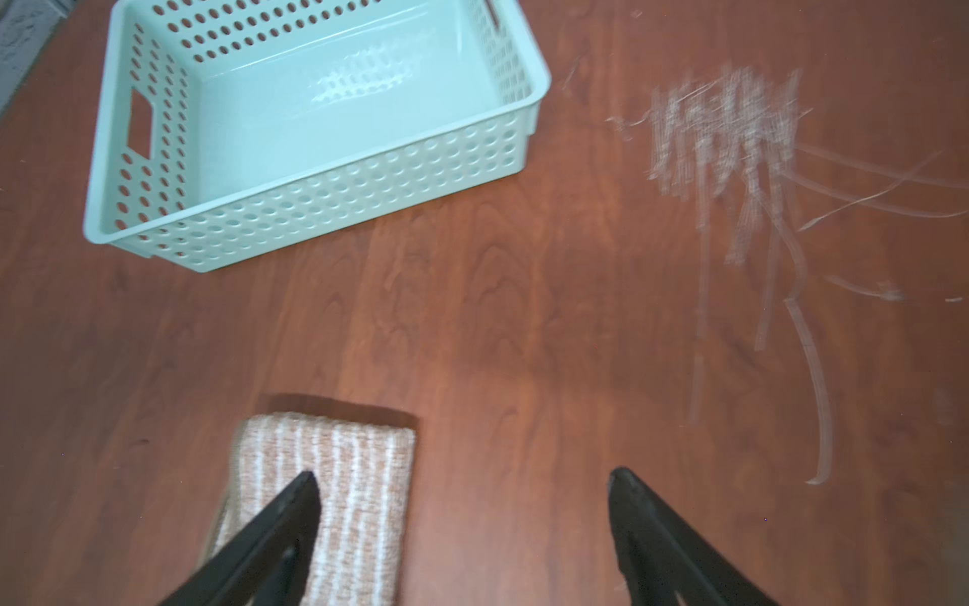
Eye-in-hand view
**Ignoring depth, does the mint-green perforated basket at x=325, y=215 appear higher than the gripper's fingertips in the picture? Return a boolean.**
True.

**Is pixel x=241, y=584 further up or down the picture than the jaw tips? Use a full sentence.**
In the picture, pixel x=241, y=584 appears further down.

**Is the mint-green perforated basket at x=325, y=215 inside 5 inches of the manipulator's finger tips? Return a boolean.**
false

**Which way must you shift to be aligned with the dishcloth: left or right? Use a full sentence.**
The lateral correction needed for the dishcloth is to the left.

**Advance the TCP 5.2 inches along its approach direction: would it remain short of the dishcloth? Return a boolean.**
false

